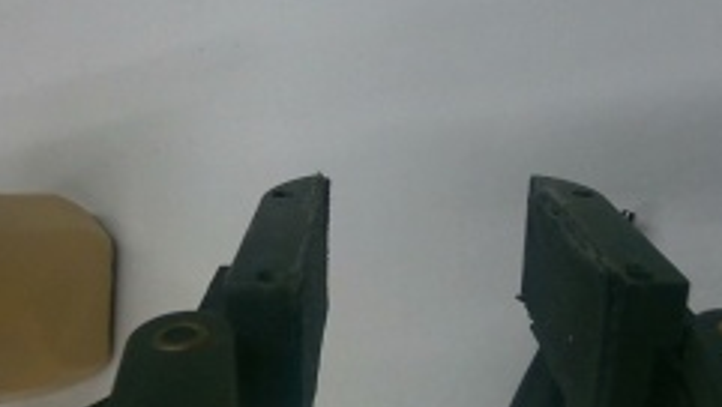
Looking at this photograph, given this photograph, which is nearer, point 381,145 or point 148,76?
point 381,145

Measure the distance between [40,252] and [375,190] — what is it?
0.11 meters

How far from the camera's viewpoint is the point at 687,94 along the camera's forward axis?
0.15 meters

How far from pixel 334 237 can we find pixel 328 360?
0.03 m

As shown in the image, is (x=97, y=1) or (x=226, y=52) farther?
(x=97, y=1)

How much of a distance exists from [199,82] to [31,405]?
13.6 centimetres

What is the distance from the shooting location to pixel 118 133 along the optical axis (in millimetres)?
241

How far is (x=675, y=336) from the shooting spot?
7.2 centimetres

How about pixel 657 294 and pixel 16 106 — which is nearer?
pixel 657 294

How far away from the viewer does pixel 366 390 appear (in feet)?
0.58

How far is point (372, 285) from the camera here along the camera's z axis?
0.18m

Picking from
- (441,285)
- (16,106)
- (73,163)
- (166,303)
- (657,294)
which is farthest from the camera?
(16,106)

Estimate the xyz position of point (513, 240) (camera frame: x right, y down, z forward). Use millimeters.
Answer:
(38, 9, 161)

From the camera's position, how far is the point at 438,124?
176 mm

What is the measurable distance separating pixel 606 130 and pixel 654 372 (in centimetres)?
9.3

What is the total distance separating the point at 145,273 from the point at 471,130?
0.405 feet

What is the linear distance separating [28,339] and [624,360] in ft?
0.59

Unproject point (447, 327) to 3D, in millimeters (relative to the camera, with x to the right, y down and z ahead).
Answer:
(22, 32, 167)

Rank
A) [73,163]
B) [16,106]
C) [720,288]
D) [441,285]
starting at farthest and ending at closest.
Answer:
[16,106], [73,163], [441,285], [720,288]

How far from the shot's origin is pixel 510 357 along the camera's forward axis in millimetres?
158

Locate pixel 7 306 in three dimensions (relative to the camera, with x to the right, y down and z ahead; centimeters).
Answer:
(-10.2, 3.0, 18.9)

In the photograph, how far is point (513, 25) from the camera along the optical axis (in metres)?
0.17

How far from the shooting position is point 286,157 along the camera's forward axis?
0.20m
